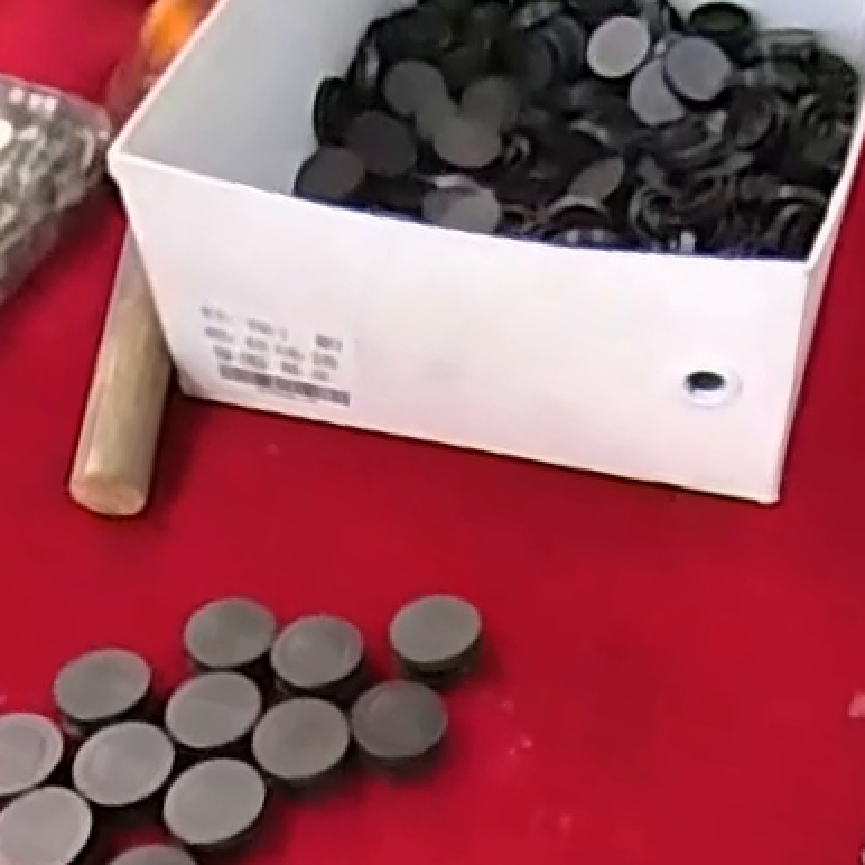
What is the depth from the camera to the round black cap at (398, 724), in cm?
47.9
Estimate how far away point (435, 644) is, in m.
0.488
